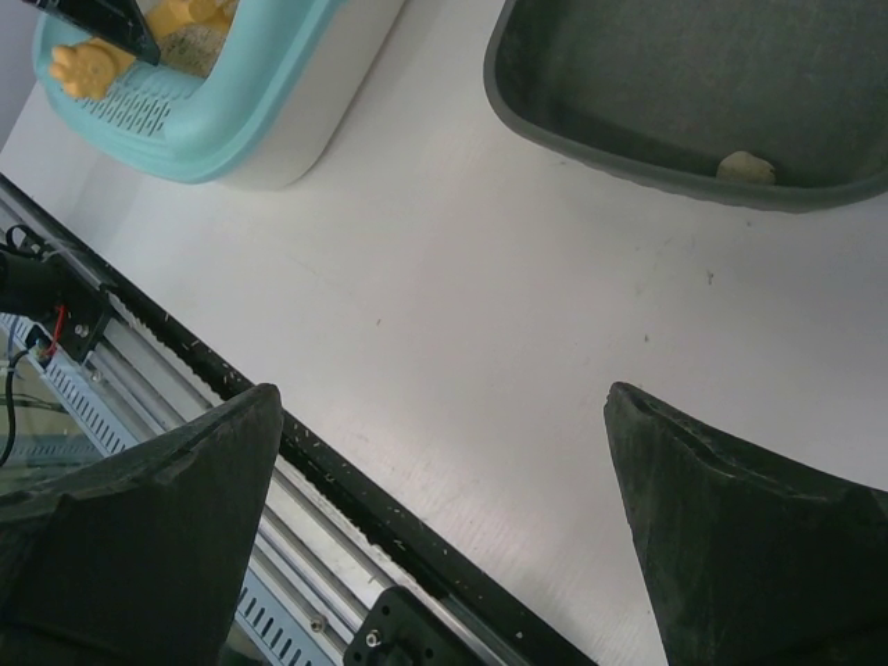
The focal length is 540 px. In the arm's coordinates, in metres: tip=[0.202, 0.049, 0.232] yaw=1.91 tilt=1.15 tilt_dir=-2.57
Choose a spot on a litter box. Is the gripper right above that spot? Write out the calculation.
Litter box: pixel (251, 125)
Where the gripper would land: (597, 420)
Gap right in the image ≈ -0.211 m
Gap up in the image ≈ 0.206 m
Image right, in the arm's axes = (cos(yaw), sin(yaw)) = (cos(1.91), sin(1.91)) = (-0.333, 0.943)
Image up, in the arm's axes = (-sin(yaw), cos(yaw)) = (-0.943, -0.333)
Move = gap right × image right + gap up × image up = -0.211 × (-0.333, 0.943) + 0.206 × (-0.943, -0.333) = (-0.124, -0.268) m
Target = tip + move = (0.202, 0.049) + (-0.124, -0.268) = (0.078, -0.219) m
Length of the move = √((-0.124)² + (-0.268)²) = 0.295 m
Lined up (within 0.02 m)? 0.295 ≥ 0.02, so no
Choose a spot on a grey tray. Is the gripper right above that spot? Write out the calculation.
Grey tray: pixel (643, 89)
Where the gripper would land: (597, 420)
Gap right in the image ≈ 0.043 m
Gap up in the image ≈ 0.220 m
Image right, in the arm's axes = (cos(yaw), sin(yaw)) = (cos(1.91), sin(1.91)) = (-0.333, 0.943)
Image up, in the arm's axes = (-sin(yaw), cos(yaw)) = (-0.943, -0.333)
Move = gap right × image right + gap up × image up = 0.043 × (-0.333, 0.943) + 0.220 × (-0.943, -0.333) = (-0.222, -0.033) m
Target = tip + move = (0.202, 0.049) + (-0.222, -0.033) = (-0.020, 0.016) m
Length of the move = √((-0.222)² + (-0.033)²) = 0.224 m
Lined up (within 0.02 m)? 0.224 ≥ 0.02, so no
